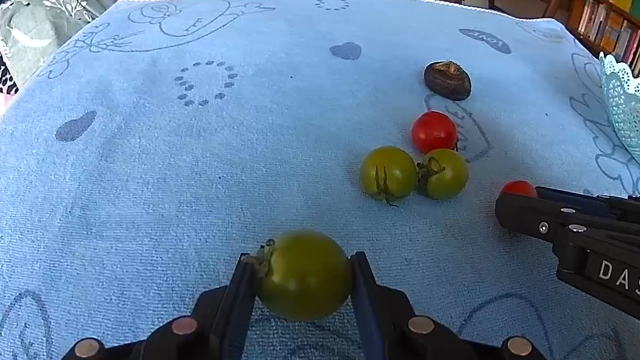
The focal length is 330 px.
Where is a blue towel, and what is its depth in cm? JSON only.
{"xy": [142, 172], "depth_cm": 17.7}
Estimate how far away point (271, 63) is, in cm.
26.6
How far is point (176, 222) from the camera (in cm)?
15.6
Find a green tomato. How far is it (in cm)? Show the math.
Position in the image: (304, 274)
Endpoints: (257, 280), (350, 270)
Apparent size = √((350 − 257)² + (280 − 270)²) = 94 px
True size ≈ 3.0 cm
Distance from the camera = focal length × true size ÷ apparent size = 330 × 3.0 ÷ 94 = 10.5 cm
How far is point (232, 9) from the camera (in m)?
0.359
